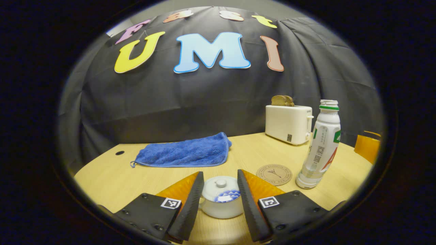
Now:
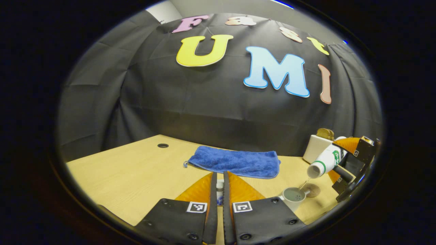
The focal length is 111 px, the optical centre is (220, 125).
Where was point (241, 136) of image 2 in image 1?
[185, 125]
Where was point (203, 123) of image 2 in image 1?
[147, 122]
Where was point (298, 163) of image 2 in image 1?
[260, 140]
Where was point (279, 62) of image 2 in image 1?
[211, 41]
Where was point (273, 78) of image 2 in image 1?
[204, 58]
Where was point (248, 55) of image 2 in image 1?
[178, 44]
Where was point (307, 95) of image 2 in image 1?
[248, 65]
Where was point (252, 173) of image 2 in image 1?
[195, 162]
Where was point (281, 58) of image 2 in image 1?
[213, 38]
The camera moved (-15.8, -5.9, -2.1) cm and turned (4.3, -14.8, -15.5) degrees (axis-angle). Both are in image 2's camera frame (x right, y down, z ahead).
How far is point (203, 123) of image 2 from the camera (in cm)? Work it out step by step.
Same point in image 1: (147, 122)
Lens distortion: too large to triangulate
Depth ~ 65.7 cm
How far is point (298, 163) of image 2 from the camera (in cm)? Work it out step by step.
Same point in image 1: (260, 140)
Lens distortion: too large to triangulate
Depth ~ 49.1 cm
